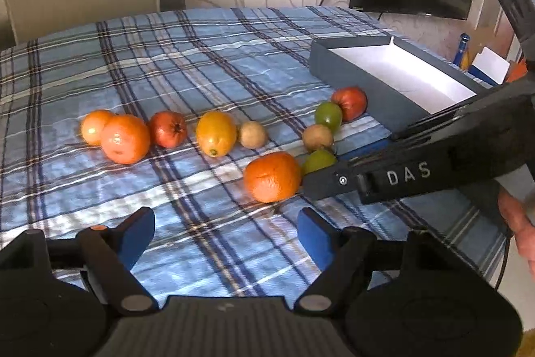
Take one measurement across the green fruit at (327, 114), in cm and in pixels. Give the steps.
True span: about 2.6 cm
Edge pixels: (316, 108), (341, 122)
Span in the image = sqrt((341 - 316)^2 + (122 - 108)^2) = 29 px
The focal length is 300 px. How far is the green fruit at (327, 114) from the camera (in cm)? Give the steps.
Depth = focal length * true span / span in the image = 300 * 2.6 / 29 = 26.9 cm
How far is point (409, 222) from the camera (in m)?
0.182
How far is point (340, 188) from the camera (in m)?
0.147
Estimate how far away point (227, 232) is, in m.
0.183
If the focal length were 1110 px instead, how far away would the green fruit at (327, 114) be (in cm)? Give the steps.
Depth = focal length * true span / span in the image = 1110 * 2.6 / 29 = 99.5 cm
